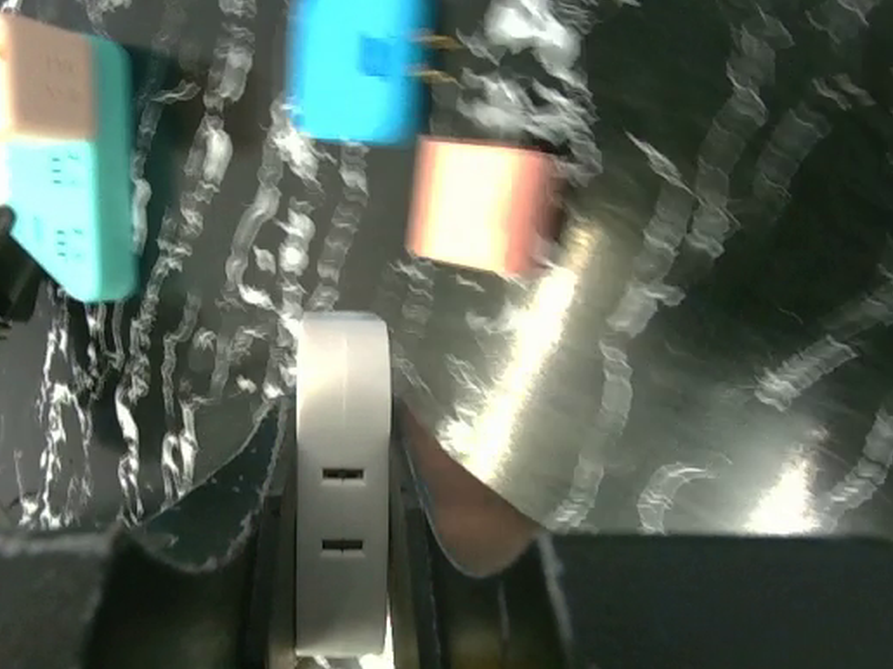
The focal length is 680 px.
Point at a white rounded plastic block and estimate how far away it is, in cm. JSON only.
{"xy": [342, 373], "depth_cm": 12.0}
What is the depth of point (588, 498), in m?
0.249
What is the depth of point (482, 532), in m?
0.075
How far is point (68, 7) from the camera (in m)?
0.426
